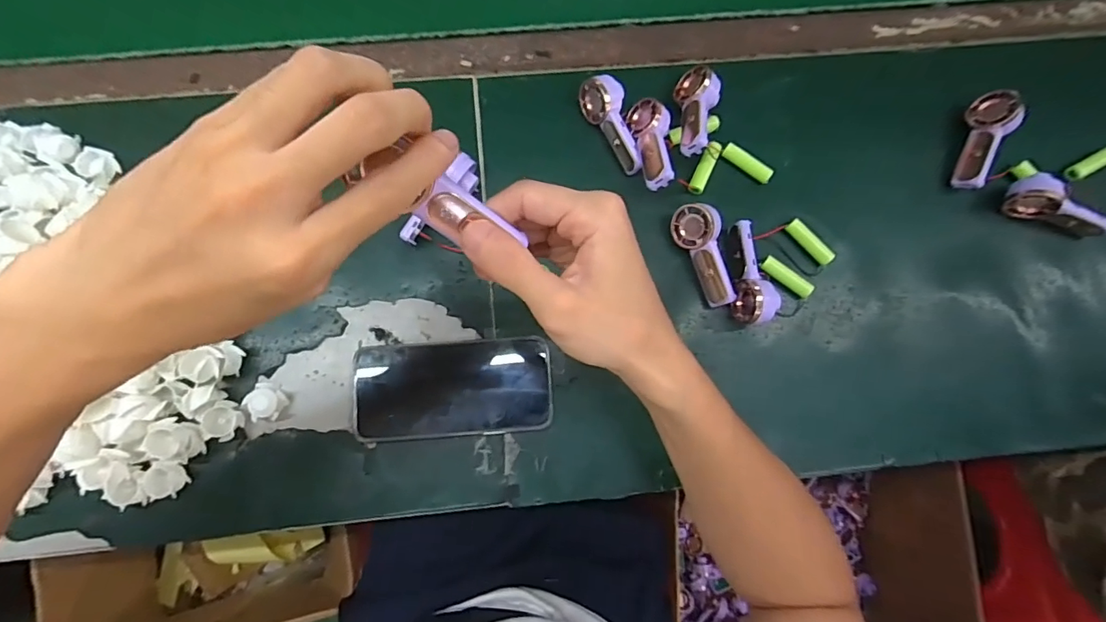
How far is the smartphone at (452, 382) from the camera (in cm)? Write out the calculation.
Edge pixels: (353, 395), (551, 383)
Real size across the line of sight ~ 17.1 cm
Size in the image = sqrt((551 - 353)**2 + (395 - 383)**2) = 198 px
Focal length ~ 510 px
Depth = focal length * real size / size in the image = 510 * 17.1 / 198 = 44.0 cm
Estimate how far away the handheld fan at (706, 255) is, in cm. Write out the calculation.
Edge pixels: (691, 203), (712, 307)
Real size across the line of sight ~ 9.5 cm
Size in the image = sqrt((712 - 691)**2 + (307 - 203)**2) = 106 px
Depth = focal length * real size / size in the image = 510 * 9.5 / 106 = 45.7 cm
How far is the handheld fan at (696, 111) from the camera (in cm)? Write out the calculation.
Edge pixels: (706, 65), (682, 154)
Real size across the line of sight ~ 8.3 cm
Size in the image = sqrt((706 - 682)**2 + (154 - 65)**2) = 92 px
Depth = focal length * real size / size in the image = 510 * 8.3 / 92 = 46.0 cm
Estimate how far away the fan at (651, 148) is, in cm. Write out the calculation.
Edge pixels: (640, 99), (667, 185)
Real size across the line of sight ~ 8.0 cm
Size in the image = sqrt((667 - 640)**2 + (185 - 99)**2) = 90 px
Depth = focal length * real size / size in the image = 510 * 8.0 / 90 = 45.3 cm
